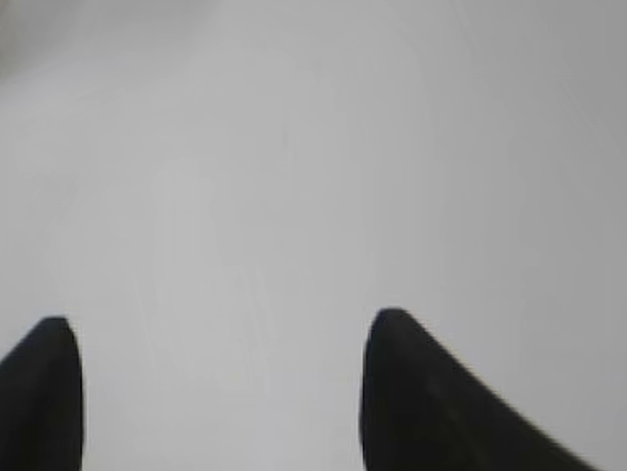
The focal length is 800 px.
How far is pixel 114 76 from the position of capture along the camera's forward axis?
0.427m

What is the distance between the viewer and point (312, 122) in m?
0.416

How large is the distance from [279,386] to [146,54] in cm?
20.5

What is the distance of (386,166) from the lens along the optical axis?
40.4 centimetres

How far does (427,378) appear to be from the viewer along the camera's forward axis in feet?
0.321

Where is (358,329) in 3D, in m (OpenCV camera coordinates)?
(0.019, 0.041, 0.355)

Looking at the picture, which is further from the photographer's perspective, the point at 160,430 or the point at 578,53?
the point at 578,53

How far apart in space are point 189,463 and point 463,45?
270 mm

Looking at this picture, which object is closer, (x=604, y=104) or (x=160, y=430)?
(x=160, y=430)

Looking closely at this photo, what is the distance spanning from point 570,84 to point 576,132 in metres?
0.032

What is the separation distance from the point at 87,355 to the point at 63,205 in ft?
0.264

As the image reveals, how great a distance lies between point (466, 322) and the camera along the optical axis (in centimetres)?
36.0

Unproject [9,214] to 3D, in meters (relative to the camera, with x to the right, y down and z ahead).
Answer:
(-0.146, -0.010, 0.376)

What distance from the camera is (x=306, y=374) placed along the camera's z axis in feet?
1.121

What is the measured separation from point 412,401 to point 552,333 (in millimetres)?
278

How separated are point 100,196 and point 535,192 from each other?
8.26 inches

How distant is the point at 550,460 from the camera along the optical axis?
0.083 m

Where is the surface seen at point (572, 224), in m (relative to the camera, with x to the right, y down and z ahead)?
(0.120, -0.006, 0.392)

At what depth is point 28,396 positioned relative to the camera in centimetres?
9.1

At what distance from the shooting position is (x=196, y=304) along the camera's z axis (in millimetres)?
356

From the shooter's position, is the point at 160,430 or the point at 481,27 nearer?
the point at 160,430
